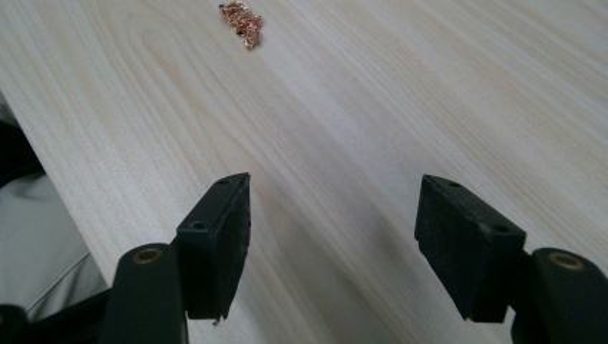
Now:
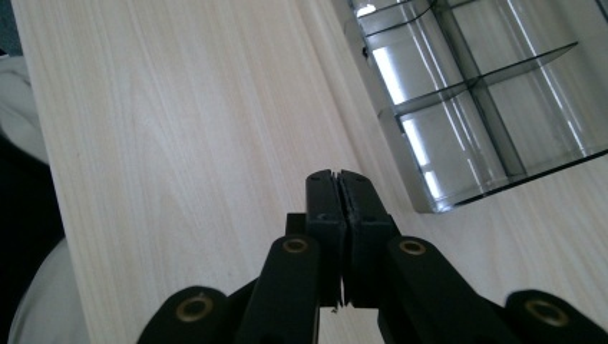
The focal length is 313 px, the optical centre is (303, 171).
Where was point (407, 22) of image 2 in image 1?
out of view
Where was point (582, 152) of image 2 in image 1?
out of view
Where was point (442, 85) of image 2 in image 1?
out of view
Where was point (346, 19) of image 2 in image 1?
out of view
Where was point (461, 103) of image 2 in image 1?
out of view
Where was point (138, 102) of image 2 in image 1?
out of view
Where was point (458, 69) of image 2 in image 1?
out of view
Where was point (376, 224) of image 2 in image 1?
on the gripper
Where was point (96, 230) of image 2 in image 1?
[17, 31]
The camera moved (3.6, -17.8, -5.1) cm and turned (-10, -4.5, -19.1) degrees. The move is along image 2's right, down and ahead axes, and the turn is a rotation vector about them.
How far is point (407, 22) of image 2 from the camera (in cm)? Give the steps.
Same point in image 1: out of view, so can't triangulate
Depth by eye: about 21.0 cm
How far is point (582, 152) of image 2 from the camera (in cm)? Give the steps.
Same point in image 1: out of view, so can't triangulate
Depth by eye: about 19.4 cm
